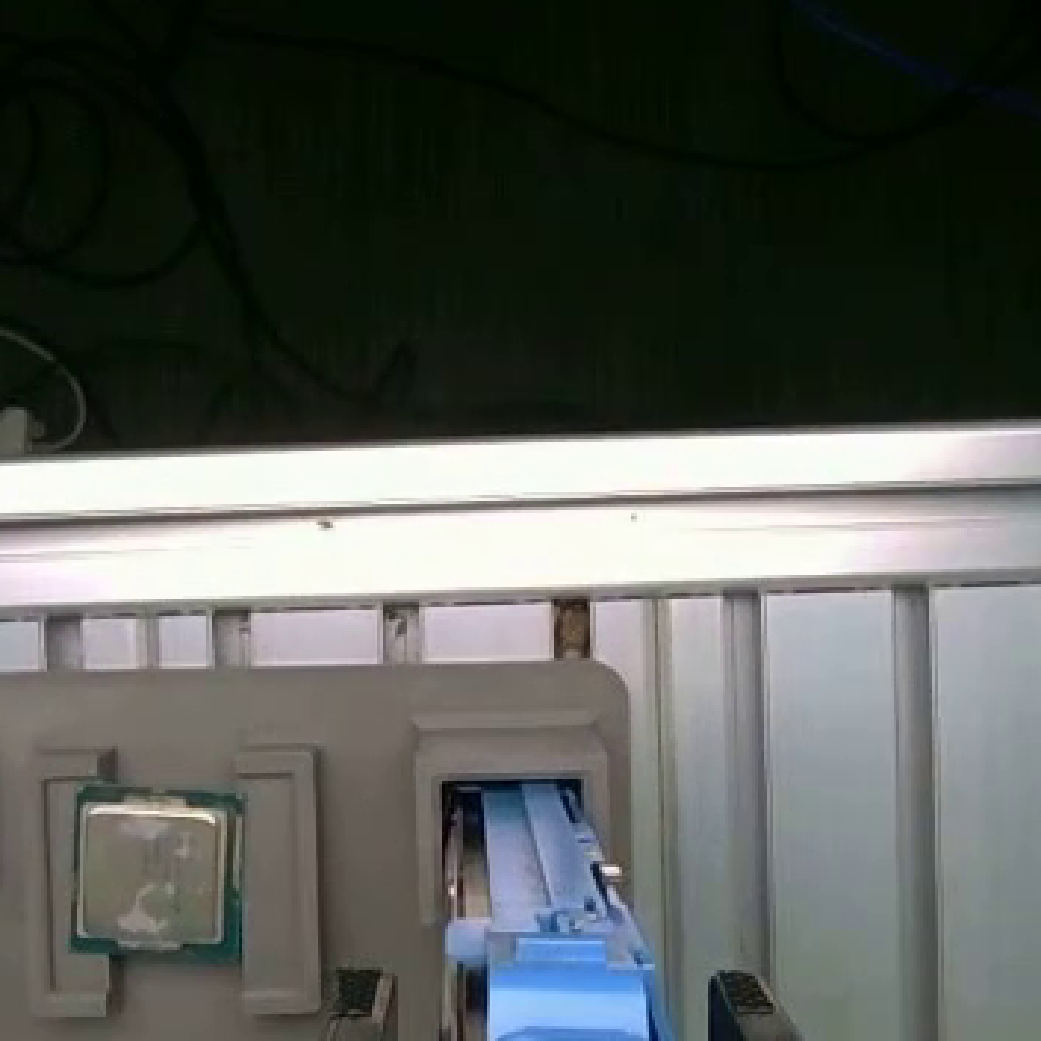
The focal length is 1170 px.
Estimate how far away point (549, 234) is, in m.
1.09
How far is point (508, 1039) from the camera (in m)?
0.13
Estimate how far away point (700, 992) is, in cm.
27.3
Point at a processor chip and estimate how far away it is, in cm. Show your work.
Location: (157, 853)
Opposite edges: (78, 868), (237, 874)
Span in pixels = sqrt((237 - 78)^2 + (874 - 868)^2) = 159 px
Real span ≈ 3.5 cm
Depth = focal length * real span / span in pixels = 1170 * 3.5 / 159 = 25.8 cm
